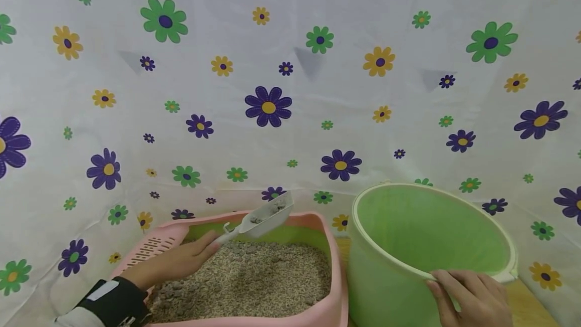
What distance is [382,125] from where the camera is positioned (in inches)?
21.88

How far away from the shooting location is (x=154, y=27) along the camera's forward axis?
46.9 centimetres

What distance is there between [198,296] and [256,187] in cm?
30.1

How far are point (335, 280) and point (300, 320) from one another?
0.342ft

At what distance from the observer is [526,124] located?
0.520 metres

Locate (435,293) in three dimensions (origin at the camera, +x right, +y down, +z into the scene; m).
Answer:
(0.190, 0.189, 0.322)

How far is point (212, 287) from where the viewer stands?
1.932 feet

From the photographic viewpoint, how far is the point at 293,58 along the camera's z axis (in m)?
0.485

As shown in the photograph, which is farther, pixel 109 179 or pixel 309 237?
pixel 309 237

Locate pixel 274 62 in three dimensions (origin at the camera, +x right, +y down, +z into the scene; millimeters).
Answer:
(-30, -211, 489)

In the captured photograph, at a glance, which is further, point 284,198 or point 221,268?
point 221,268

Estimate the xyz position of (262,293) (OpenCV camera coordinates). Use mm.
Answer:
(-63, 324, 570)

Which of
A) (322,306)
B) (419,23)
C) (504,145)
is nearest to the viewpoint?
(322,306)

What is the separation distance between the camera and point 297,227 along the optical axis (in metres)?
0.665

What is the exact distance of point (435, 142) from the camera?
0.567 meters

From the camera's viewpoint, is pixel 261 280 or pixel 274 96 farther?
pixel 261 280

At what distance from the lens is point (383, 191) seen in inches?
21.77

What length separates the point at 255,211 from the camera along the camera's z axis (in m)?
0.512

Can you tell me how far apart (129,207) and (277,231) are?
0.372 meters

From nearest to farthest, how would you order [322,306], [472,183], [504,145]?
1. [322,306]
2. [504,145]
3. [472,183]

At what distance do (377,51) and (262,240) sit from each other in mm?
567

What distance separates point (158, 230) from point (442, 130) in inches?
27.74

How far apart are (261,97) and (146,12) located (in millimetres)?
241
